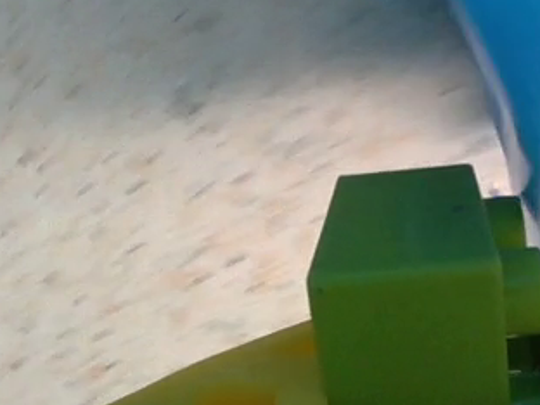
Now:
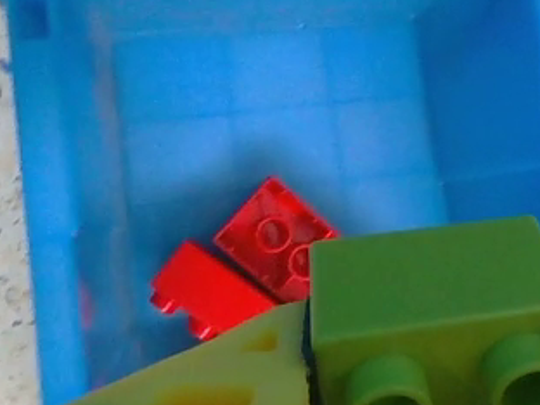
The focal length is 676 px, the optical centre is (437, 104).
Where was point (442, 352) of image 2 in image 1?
moved
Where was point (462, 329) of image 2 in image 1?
moved
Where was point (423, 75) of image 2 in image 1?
out of view
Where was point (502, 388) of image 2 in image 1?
on the gripper
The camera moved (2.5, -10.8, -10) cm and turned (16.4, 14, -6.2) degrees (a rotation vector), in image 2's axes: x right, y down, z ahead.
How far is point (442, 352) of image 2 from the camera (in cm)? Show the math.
Match in image 1: it moved, so can't triangulate
Estimated depth ≈ 7.6 cm
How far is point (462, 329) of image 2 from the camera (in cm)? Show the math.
Match in image 1: it moved, so can't triangulate
Estimated depth ≈ 7.5 cm
